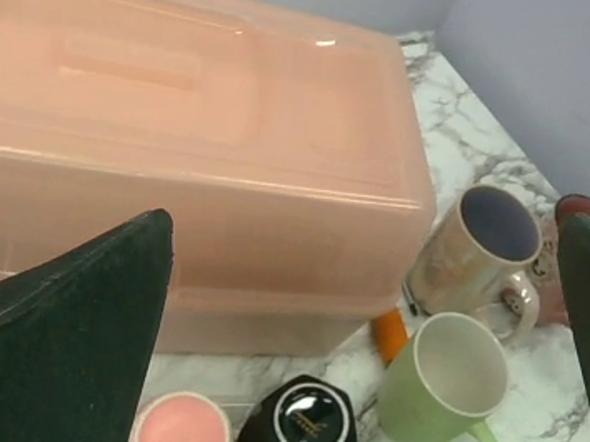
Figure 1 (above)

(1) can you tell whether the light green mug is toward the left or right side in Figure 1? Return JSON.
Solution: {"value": "right"}
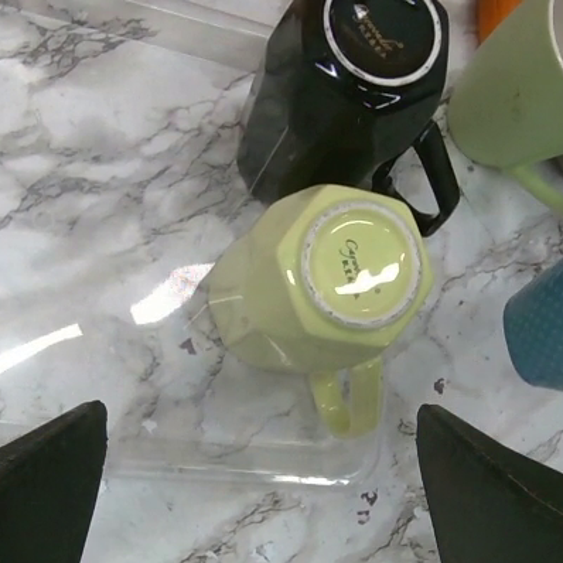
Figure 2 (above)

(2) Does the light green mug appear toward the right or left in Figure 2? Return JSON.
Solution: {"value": "right"}
